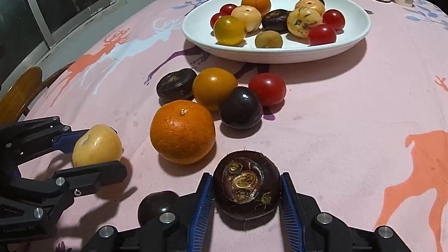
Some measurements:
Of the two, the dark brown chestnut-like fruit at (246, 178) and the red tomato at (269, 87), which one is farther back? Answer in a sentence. Between the dark brown chestnut-like fruit at (246, 178) and the red tomato at (269, 87), the greater distance from the camera belongs to the red tomato.
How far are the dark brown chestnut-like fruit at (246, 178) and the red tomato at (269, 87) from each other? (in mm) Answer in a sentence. The red tomato at (269, 87) lies at a distance from the dark brown chestnut-like fruit at (246, 178) of about 82 millimetres.
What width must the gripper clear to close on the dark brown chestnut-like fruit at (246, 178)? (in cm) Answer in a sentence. The span of the dark brown chestnut-like fruit at (246, 178) from edge to edge is 3.6 centimetres.
